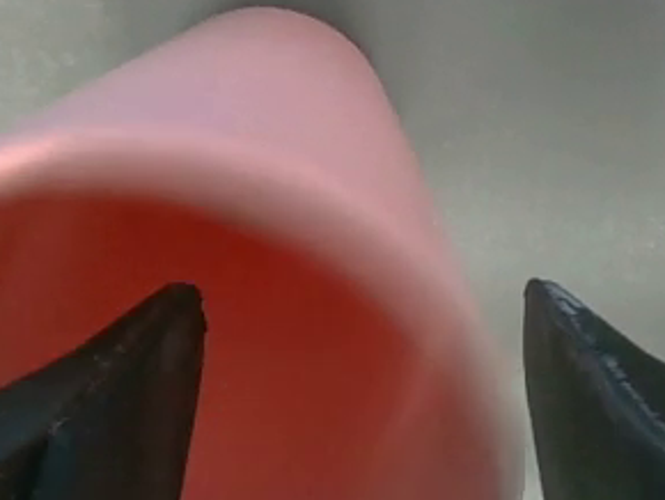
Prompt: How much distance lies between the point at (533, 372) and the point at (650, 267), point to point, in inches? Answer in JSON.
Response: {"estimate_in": 4.1}

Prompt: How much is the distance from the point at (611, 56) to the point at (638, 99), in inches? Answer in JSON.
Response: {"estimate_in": 0.5}

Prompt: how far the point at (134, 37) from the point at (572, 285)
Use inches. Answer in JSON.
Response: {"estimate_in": 5.0}

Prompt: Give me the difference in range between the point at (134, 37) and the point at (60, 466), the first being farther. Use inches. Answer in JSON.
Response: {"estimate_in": 4.9}

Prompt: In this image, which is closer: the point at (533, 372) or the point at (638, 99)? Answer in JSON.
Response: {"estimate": "point at (533, 372)"}

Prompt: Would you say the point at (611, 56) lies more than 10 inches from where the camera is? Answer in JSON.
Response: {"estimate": false}

